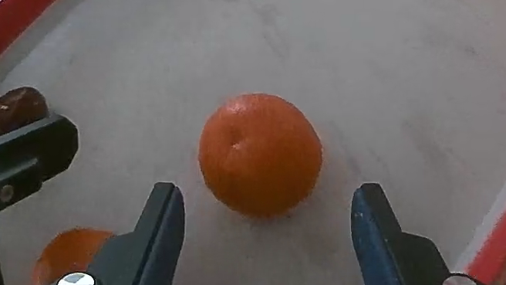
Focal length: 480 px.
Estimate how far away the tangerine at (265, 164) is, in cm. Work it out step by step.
Real size ≈ 3.5 cm
Opposite edges: (221, 105), (296, 205)
Apparent size = √((296 − 221)² + (205 − 105)²) = 125 px
Depth = focal length × real size / apparent size = 480 × 3.5 / 125 = 13.4 cm
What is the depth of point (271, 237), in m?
0.14
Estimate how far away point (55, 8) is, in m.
0.20
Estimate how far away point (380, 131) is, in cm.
15.6
